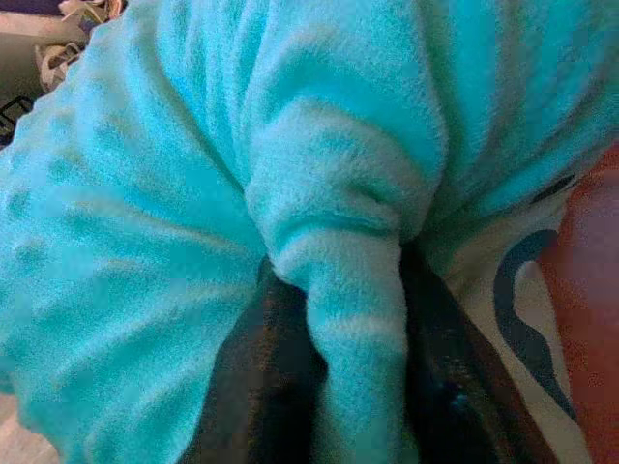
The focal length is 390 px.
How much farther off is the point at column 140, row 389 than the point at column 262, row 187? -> 21 mm.
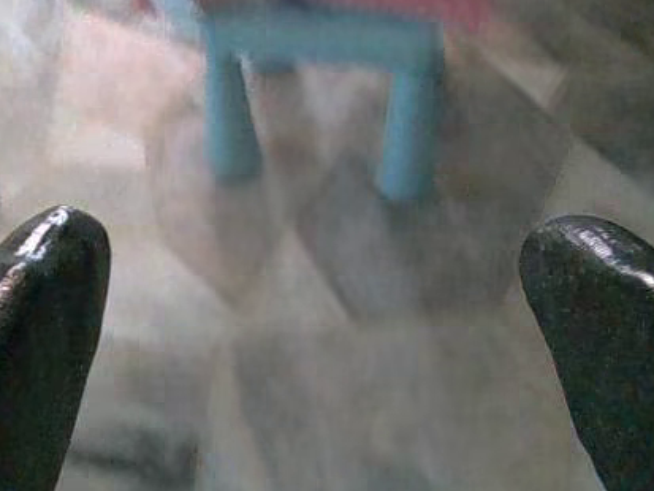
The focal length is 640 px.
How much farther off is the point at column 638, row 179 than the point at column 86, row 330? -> 897 mm.
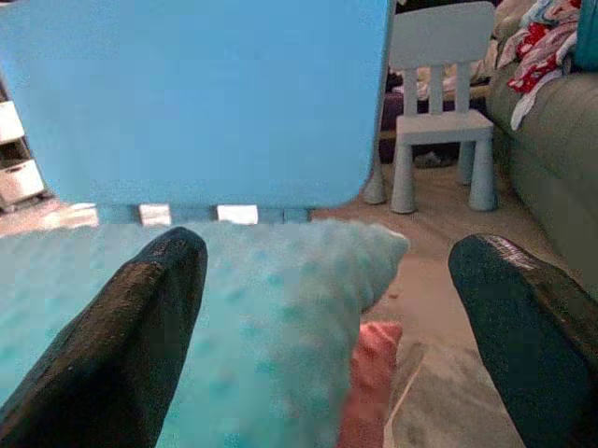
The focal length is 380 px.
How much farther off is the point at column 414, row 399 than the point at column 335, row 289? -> 505 mm.
